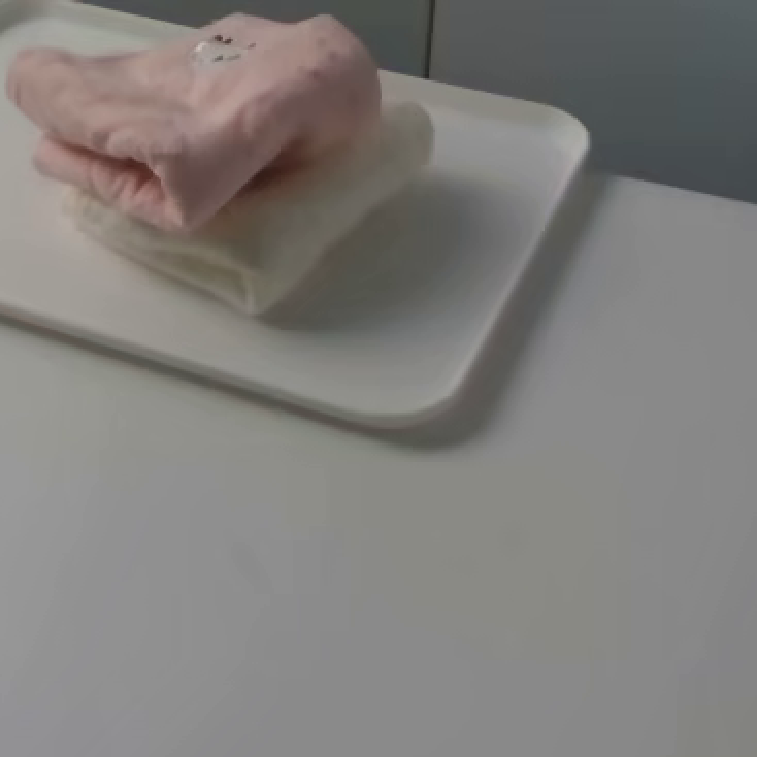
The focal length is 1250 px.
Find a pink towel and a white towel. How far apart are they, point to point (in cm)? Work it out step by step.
Pink towel: at (163, 128), depth ~ 54.1 cm
White towel: at (269, 238), depth ~ 56.5 cm
Difference across the image ~ 6.1 cm
Depth difference = 56.5 - 54.1 = 2.4 cm
Total distance = sqrt(difference across the image**2 + depth difference**2) = sqrt(6.1**2 + 2.4**2) = 6.6 cm
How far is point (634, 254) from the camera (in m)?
0.600
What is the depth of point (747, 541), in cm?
48.6
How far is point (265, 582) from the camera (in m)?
0.471
